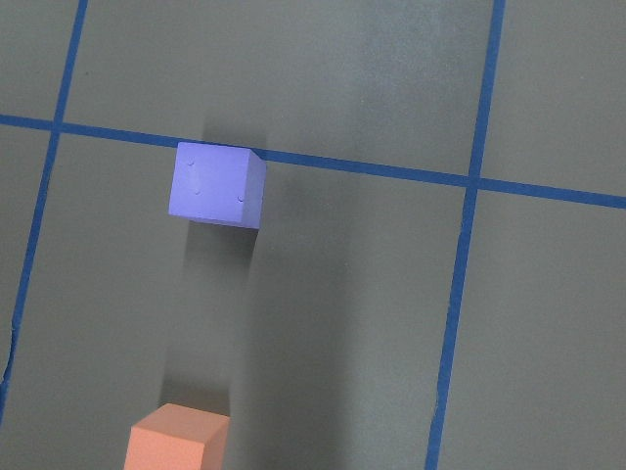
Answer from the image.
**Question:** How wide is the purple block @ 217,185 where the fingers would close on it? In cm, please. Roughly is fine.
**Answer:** That'd be about 8 cm.

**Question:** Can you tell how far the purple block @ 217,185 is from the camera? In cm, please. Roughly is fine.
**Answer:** Looks like 36 cm.

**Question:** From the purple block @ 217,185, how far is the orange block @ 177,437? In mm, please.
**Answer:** 197 mm or so.

